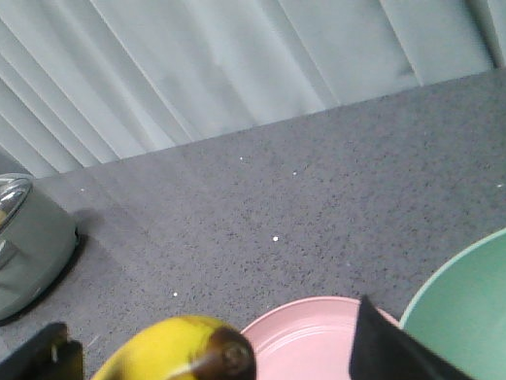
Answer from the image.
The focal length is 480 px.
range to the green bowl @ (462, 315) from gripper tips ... 9.4 inches
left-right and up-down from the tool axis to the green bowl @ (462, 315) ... right: 6.1 inches / down: 3.4 inches
